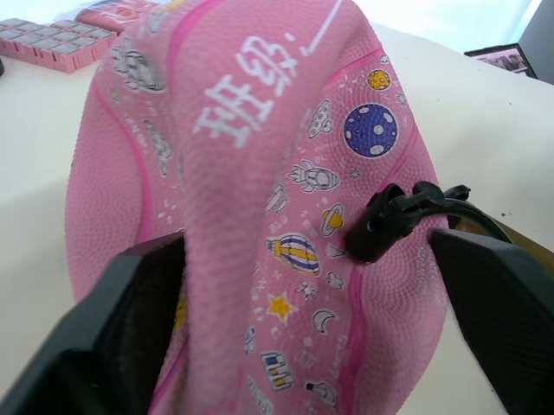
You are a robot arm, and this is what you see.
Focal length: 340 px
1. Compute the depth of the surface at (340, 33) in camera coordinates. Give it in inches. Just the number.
3.7
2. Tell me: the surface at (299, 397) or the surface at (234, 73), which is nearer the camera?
surface at (234, 73)
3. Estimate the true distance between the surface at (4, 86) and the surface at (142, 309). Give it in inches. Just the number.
15.4
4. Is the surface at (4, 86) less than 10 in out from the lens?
no
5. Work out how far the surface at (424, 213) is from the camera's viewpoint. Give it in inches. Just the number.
4.8
